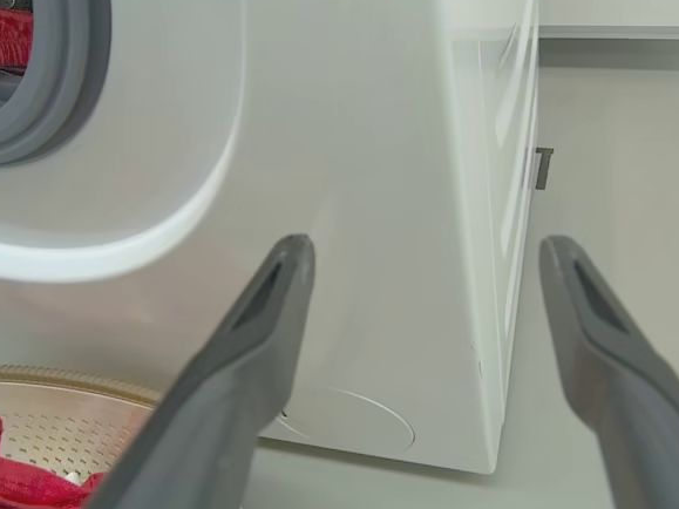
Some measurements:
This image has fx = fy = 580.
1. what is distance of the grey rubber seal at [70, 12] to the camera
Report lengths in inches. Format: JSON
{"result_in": 10.0}
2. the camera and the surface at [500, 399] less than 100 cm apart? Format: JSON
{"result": true}
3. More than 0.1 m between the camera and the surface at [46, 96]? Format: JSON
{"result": true}
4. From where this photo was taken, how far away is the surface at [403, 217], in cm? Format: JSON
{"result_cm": 26.0}
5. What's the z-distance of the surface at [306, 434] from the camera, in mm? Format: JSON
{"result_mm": 480}
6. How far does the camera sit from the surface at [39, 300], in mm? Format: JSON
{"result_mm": 418}
